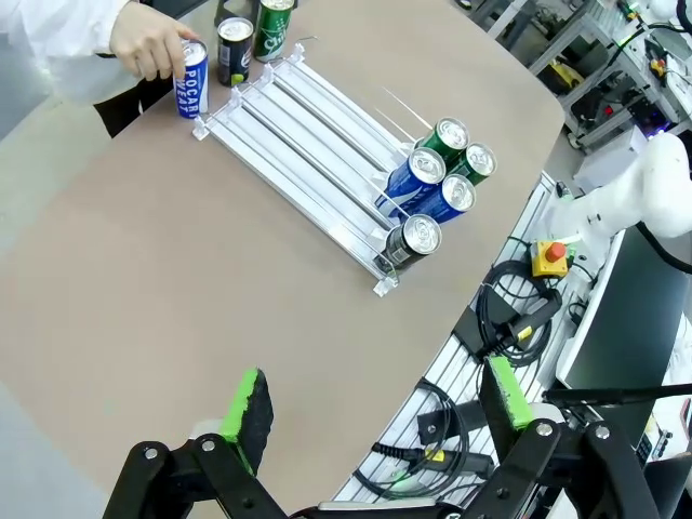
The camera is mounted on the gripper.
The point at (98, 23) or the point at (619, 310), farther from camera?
the point at (619, 310)
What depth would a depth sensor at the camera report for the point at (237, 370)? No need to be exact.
50cm
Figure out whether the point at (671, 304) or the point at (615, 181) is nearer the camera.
the point at (615, 181)
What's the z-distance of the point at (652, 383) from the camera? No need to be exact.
78cm
